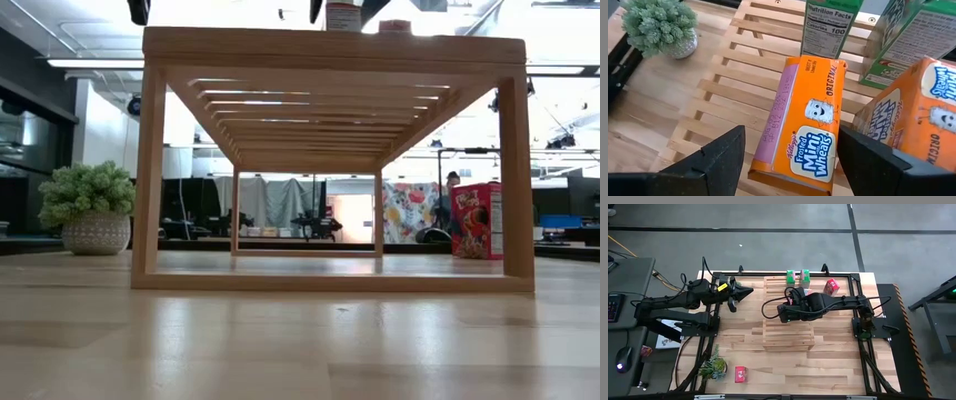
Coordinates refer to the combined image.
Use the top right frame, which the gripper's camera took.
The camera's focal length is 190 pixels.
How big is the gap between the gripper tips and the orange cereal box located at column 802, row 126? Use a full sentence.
The orange cereal box located at column 802, row 126 is located 16 mm from the end effector's fingertips.

